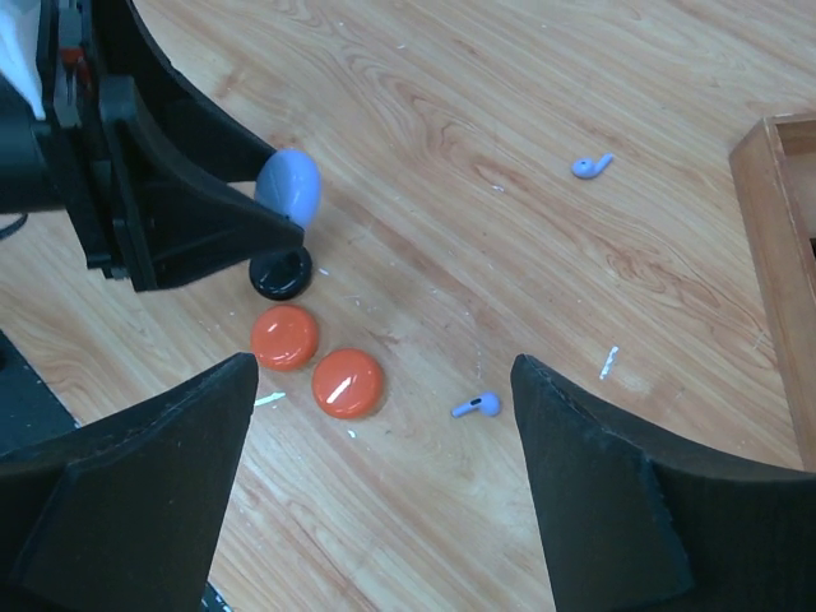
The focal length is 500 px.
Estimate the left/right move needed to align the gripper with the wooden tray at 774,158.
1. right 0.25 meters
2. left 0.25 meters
1. right 0.25 meters
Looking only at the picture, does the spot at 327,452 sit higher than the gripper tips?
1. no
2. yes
1. no
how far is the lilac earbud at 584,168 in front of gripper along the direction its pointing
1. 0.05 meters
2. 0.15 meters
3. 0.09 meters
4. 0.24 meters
4. 0.24 meters
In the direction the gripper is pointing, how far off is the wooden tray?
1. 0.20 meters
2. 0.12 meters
1. 0.20 meters
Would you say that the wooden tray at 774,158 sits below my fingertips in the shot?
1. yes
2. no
2. no
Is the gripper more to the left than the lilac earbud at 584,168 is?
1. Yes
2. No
1. Yes
